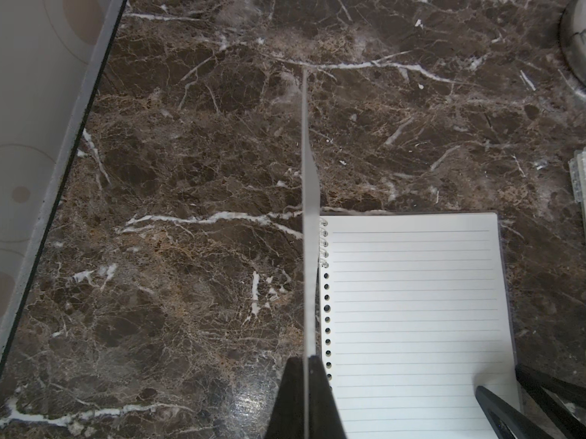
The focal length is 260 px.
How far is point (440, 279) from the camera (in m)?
0.25
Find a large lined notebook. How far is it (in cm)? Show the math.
Position in the image: (417, 335)
Opposite edges: (321, 336), (511, 333)
Span in pixels = sqrt((511 - 321)**2 + (336 - 333)**2) = 190 px
Physical span ~ 17.9 cm
Depth = focal length * physical span / span in pixels = 260 * 17.9 / 190 = 24.5 cm
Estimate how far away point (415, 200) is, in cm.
26.3
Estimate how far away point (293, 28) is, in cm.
29.6
